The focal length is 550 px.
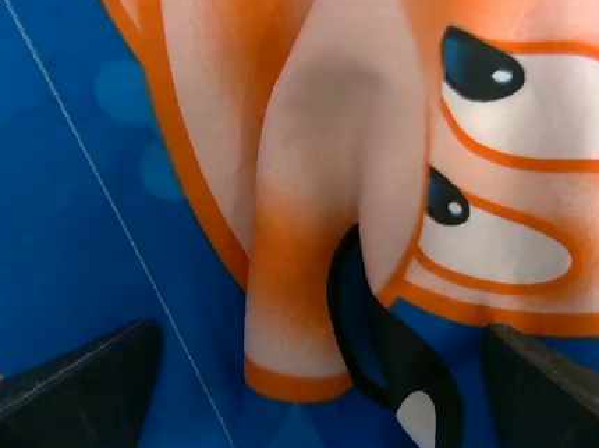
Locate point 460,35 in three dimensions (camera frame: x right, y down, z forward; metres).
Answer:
(0.040, -0.046, 0.135)

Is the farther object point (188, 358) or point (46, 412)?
point (188, 358)

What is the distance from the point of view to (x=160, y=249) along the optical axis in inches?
5.52

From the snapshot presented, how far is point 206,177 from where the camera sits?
137 mm

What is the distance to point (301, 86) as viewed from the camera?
0.422 ft

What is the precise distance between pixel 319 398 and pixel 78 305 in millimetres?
67

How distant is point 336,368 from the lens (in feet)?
0.481

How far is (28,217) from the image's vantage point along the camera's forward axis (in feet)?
0.434

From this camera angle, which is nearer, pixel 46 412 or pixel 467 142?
pixel 46 412

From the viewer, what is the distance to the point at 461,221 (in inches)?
5.37

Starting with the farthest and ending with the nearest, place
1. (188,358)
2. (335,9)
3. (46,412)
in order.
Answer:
(188,358), (335,9), (46,412)

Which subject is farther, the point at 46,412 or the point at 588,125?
the point at 588,125

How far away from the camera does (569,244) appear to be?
5.40 inches

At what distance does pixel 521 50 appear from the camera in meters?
0.138

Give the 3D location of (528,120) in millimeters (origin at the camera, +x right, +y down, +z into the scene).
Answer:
(59, -27, 137)

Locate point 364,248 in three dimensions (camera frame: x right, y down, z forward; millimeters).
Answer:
(16, 6, 137)

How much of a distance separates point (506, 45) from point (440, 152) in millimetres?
32

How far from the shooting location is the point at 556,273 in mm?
138

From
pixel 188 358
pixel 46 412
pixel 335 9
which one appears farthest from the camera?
pixel 188 358

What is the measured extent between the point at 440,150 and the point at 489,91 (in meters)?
0.020

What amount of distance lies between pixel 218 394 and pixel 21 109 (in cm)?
8.6

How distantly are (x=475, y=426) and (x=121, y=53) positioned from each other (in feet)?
0.428

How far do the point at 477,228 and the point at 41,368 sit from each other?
0.340ft
